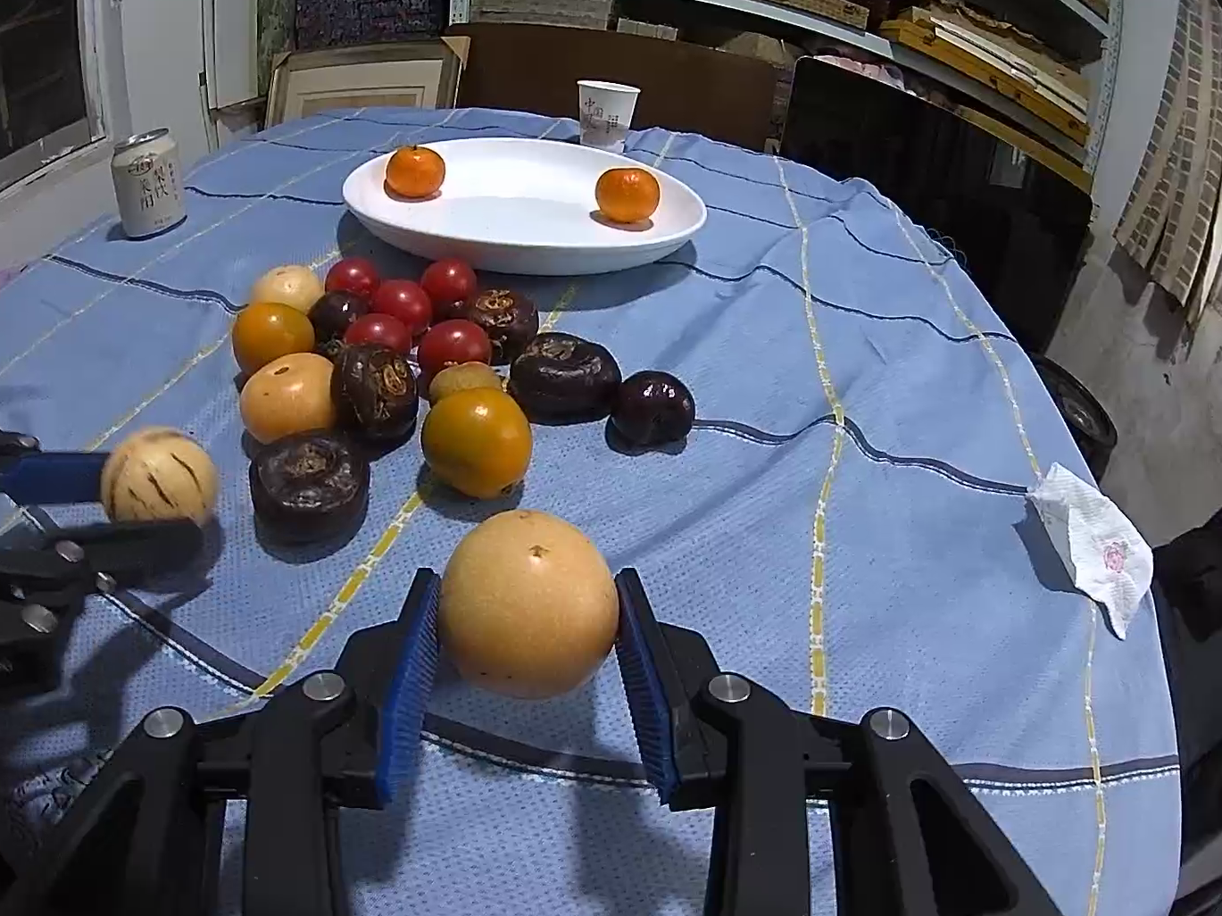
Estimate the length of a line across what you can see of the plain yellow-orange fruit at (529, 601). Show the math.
Real size ≈ 3.9 cm
Endpoints: (512, 697), (546, 512)
Size in the image = √((546 - 512)² + (697 - 512)²) = 188 px
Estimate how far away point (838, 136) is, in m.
1.040
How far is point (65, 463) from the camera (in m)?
0.133
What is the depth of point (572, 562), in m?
0.106
